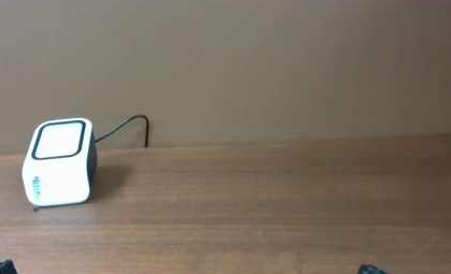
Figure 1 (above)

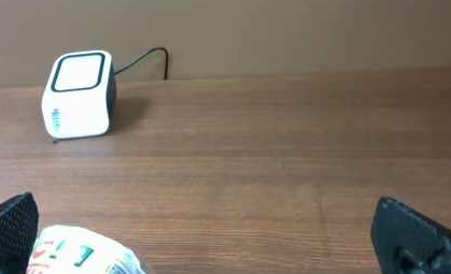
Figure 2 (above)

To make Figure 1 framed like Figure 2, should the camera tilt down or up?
down

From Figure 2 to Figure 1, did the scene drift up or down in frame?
down

